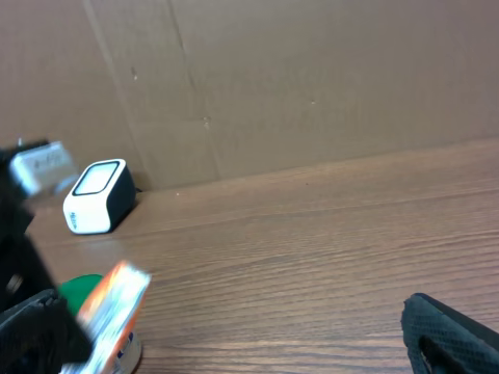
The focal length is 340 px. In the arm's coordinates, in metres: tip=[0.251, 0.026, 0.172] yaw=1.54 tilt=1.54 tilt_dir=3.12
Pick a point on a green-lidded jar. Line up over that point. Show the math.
Green-lidded jar: at (77, 289)
Going straight down, the gripper lands: below the picture
Offset right in the picture ≈ -0.175 m
Offset up in the picture ≈ 0.155 m
Picture right, in the arm's axes = (cos(yaw), sin(yaw)) = (cos(1.54), sin(1.54)) = (0.031, 1.000)
Picture up, in the arm's axes = (-sin(yaw), cos(yaw)) = (-1.000, 0.031)
Move = offset right × picture right + offset up × picture up = -0.175 × (0.031, 1.000) + 0.155 × (-1.000, 0.031) = (-0.160, -0.170) m
New position = tip + move = (0.251, 0.026) + (-0.160, -0.170) = (0.091, -0.144) m
Length of the move = √((-0.160)² + (-0.170)²) = 0.233 m
Lined up before the move (within 0.02 m)? 0.233 ≥ 0.02, so no
